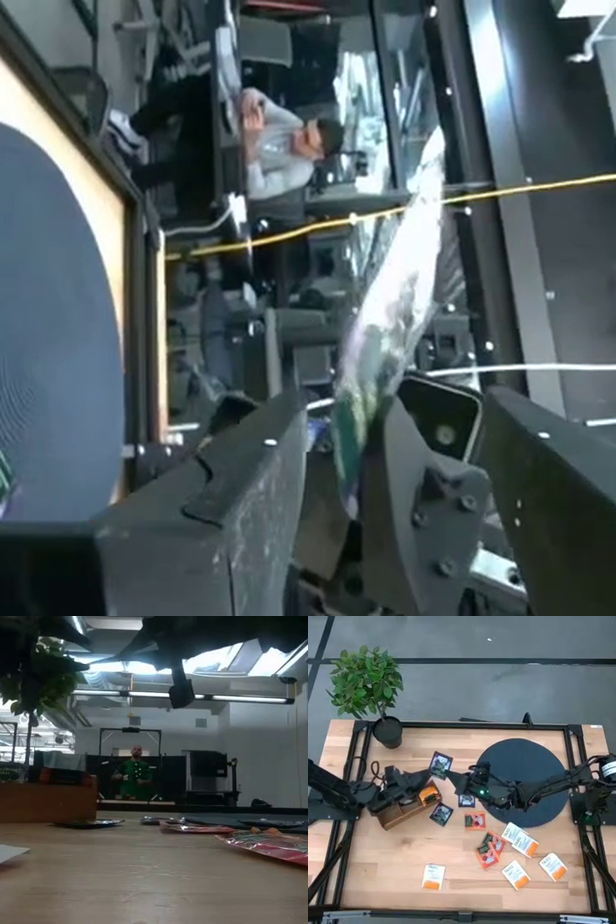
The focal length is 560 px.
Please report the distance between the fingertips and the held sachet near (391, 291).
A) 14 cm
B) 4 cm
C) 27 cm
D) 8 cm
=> B) 4 cm
